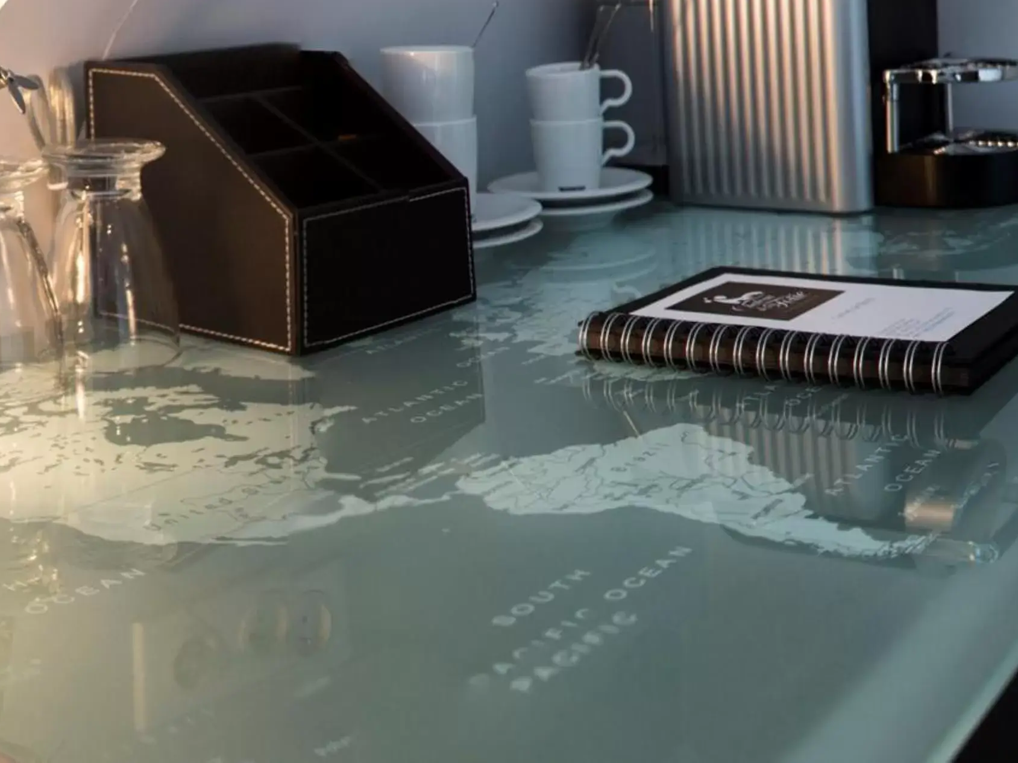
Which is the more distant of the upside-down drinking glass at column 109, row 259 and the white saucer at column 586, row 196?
the white saucer
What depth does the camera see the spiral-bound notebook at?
1.29 m
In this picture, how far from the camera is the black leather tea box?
1.47 m
